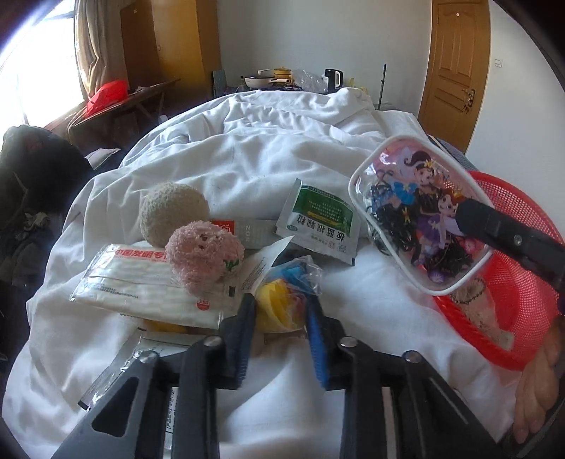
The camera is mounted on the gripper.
extra camera distance the spot at <166, 87> compared to the spot at <425, 313> (mm) ... 1083
more remote of the spot at <218, 154> and the spot at <124, 132> ... spot at <124, 132>
depth reading for the spot at <372, 67> (mm) ... 1524
lens-to-spot at <353, 329> distance (mm) ... 141
depth to the spot at <404, 138> (mm) ... 109
the spot at <404, 138> to the spot at <124, 132> dist (mm) ... 2209
